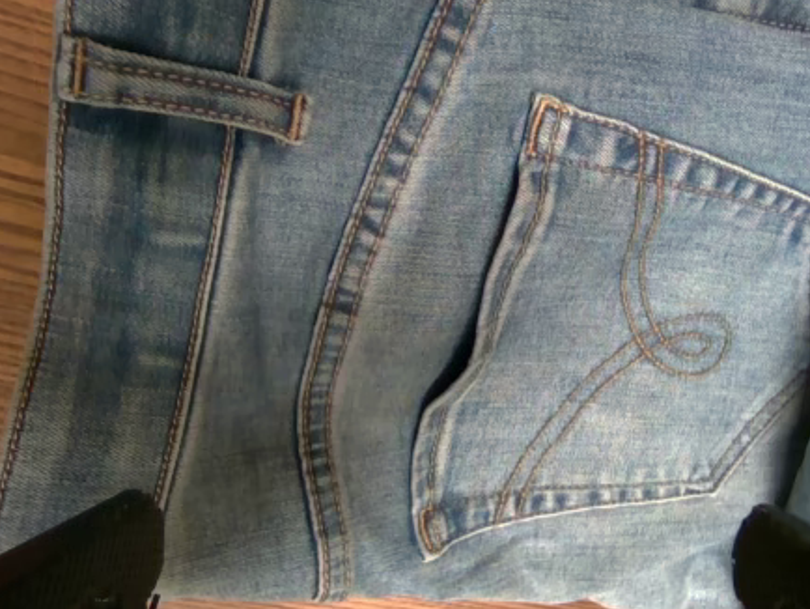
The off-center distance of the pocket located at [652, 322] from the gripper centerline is 0.07 metres to the right.
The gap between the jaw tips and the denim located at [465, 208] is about 0.09 metres.
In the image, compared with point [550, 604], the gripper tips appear higher.
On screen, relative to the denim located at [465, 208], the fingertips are lower.
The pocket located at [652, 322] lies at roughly 0.20 metres from the camera.
